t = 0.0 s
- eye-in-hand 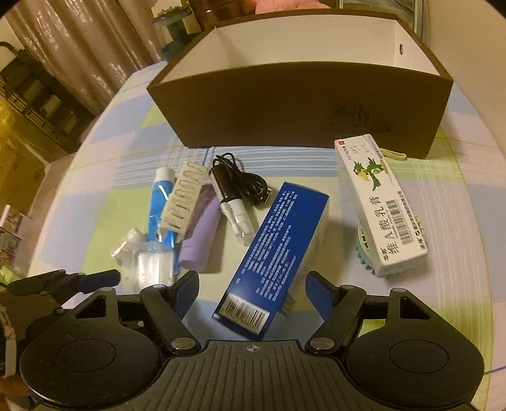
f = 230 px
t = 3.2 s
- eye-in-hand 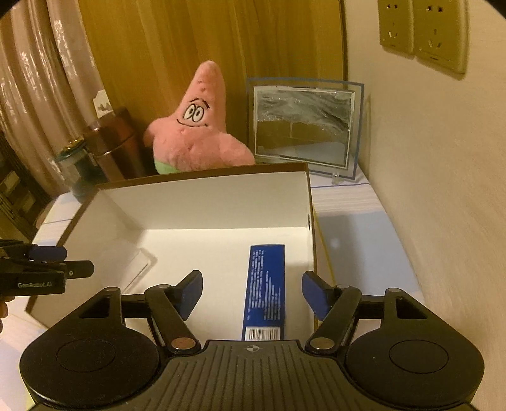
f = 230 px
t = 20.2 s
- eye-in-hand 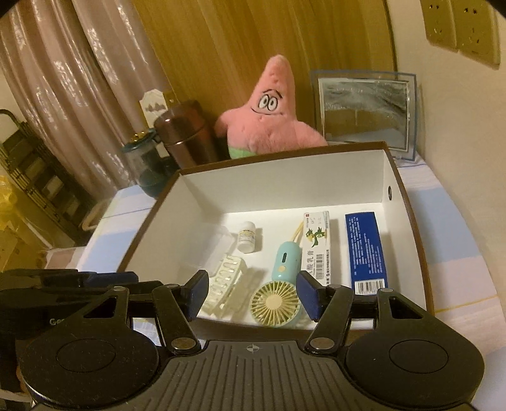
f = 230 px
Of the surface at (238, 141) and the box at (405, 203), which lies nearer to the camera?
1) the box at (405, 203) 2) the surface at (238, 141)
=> 1
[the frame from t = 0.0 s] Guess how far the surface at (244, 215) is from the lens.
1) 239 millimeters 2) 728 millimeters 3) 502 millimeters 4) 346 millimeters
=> 1
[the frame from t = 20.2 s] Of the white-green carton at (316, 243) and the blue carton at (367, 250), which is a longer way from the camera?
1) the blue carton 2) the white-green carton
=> 2
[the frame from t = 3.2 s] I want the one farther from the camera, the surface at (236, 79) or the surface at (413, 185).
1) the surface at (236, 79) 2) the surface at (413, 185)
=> 1
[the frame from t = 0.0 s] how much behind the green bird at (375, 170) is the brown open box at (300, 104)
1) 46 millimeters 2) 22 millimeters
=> 1
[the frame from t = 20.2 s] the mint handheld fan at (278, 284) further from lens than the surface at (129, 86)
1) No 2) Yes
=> 1
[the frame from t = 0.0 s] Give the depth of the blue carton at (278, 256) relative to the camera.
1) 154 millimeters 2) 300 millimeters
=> 1
